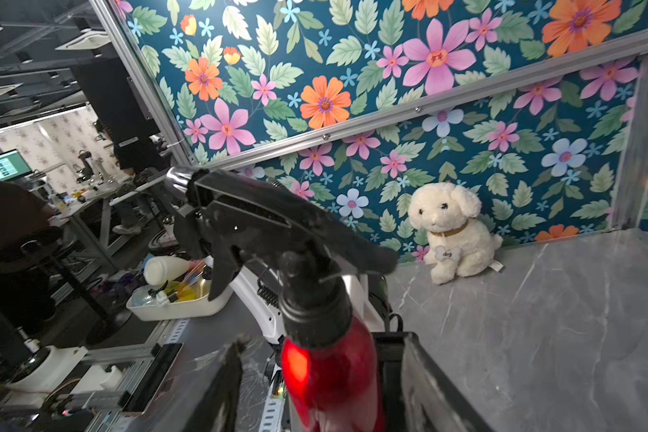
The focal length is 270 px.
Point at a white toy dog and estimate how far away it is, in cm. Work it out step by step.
Location: (444, 207)
Edges: (439, 183), (471, 274)
Apparent span = √((471 - 439)² + (274 - 183)²) = 96 px
Physical span ≈ 21.6 cm
Depth = focal length × physical span / apparent span = 270 × 21.6 / 96 = 60.8 cm
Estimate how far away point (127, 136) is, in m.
0.800
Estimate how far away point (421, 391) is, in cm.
7.4
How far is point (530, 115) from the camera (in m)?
0.577
